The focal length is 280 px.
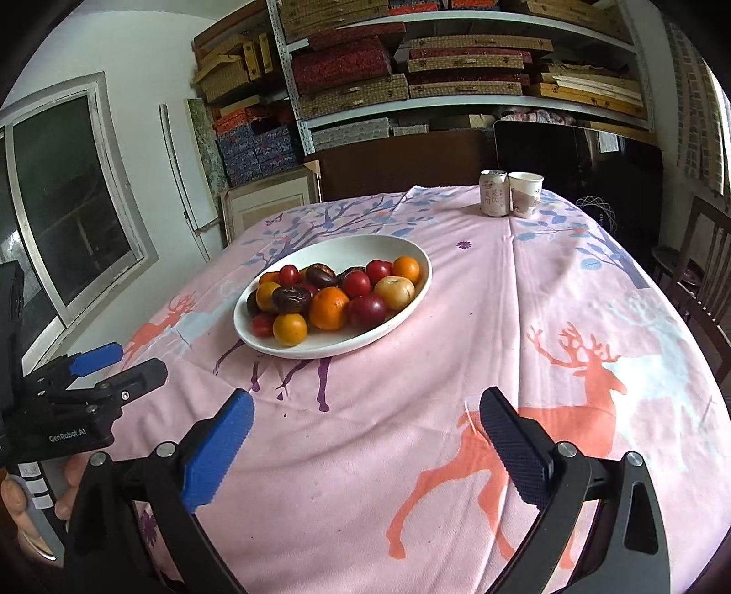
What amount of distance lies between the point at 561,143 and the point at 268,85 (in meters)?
1.618

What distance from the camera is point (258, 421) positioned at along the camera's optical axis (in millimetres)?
234

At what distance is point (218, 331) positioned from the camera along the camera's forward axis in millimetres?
371

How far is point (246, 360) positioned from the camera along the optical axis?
1.014 feet

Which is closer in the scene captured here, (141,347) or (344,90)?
(141,347)

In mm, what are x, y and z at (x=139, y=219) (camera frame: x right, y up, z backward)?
(-1147, 463, -1008)

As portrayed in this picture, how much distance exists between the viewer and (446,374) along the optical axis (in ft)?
0.783

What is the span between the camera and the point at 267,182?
4.420 feet

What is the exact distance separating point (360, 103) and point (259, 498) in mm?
1416

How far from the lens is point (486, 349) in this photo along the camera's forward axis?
250mm

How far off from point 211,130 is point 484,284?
182.9 centimetres

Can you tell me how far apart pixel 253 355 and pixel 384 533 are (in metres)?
0.245

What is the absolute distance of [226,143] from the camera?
52.87 inches

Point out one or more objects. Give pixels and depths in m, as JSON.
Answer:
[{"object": "can", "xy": [494, 193], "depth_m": 0.478}, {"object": "paper cup", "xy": [525, 194], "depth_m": 0.446}]

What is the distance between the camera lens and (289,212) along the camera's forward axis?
796 millimetres

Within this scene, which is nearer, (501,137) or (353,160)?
(501,137)

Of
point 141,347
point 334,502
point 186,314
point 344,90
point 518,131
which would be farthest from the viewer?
point 344,90

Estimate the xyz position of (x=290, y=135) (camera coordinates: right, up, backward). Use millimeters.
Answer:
(-423, 963, -1279)
